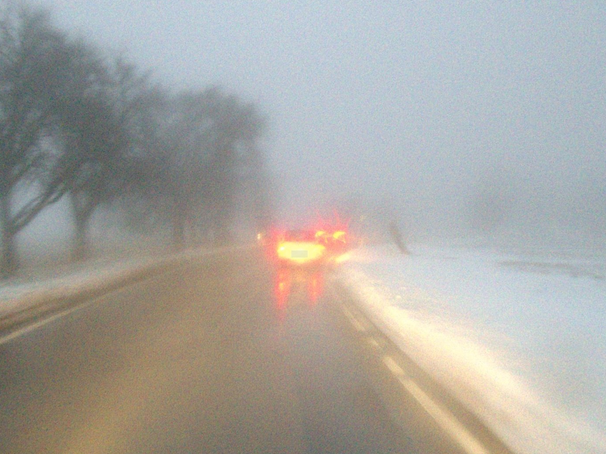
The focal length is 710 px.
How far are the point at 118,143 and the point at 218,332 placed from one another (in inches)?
506

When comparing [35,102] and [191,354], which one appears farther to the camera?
[35,102]

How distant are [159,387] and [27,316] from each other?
5.92m

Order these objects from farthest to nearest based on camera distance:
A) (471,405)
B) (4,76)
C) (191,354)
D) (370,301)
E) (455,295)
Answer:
(4,76)
(455,295)
(370,301)
(191,354)
(471,405)

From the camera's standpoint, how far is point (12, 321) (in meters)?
10.7

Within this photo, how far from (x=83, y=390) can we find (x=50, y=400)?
15.4 inches

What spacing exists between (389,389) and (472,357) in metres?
1.81

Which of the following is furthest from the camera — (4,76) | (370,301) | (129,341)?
(4,76)

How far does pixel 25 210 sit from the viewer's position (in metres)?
23.6

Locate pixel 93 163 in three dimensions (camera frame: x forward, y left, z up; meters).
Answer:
(20.83, 6.24, 1.80)

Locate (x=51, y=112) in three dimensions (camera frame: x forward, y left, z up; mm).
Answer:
(19497, 7017, 3055)

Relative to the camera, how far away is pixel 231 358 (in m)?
8.08

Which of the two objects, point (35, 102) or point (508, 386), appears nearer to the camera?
point (508, 386)

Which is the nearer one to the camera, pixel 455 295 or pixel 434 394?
pixel 434 394

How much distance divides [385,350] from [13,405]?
4.57 metres

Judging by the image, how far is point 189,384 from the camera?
6.69 metres

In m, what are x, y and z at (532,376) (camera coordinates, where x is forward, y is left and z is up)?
(7.03, -2.22, -1.38)

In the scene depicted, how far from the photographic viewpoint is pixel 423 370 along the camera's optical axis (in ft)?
25.4

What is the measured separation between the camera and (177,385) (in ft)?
21.8

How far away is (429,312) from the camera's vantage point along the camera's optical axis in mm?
12172

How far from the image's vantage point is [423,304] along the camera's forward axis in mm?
13777

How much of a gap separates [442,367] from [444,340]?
1276 millimetres

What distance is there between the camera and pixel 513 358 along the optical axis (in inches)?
315
